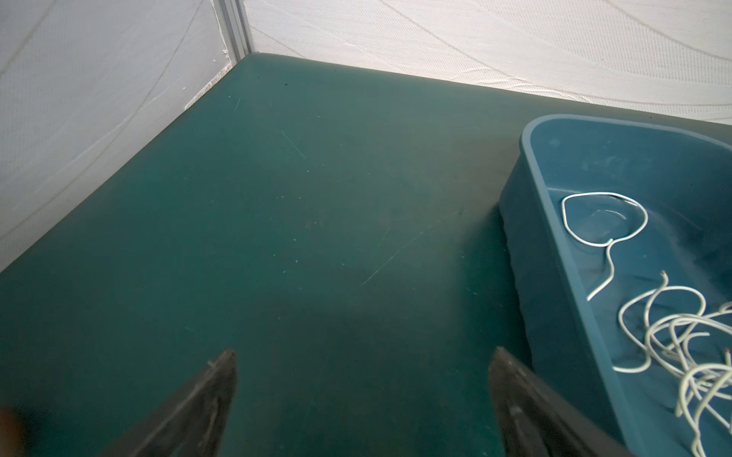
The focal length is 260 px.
- Give the straight-line distance between the blue bin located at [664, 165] and the tool tip. Round it. Don't use digits.
- twenty-eight centimetres
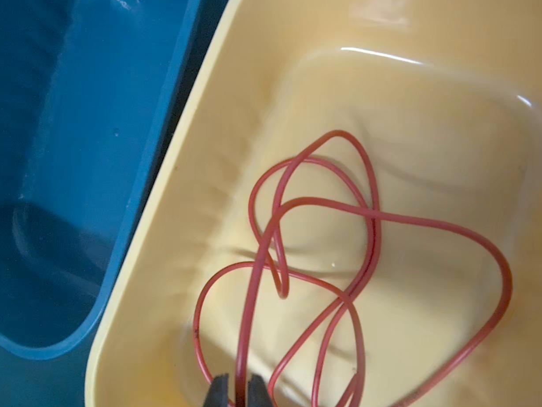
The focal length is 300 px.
- Give the straight-line distance between the blue bin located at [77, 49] and the tool tip. Round it. Don't use digits.
- twenty-six centimetres
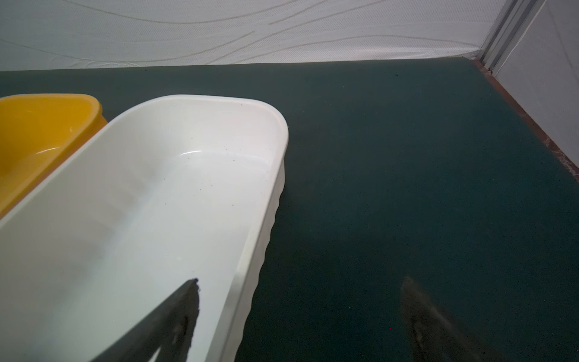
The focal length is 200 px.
- Give the straight-line distance between the white rectangular plastic tub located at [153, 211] and the tool tip. Round it. Don't use digits.
- seventeen centimetres
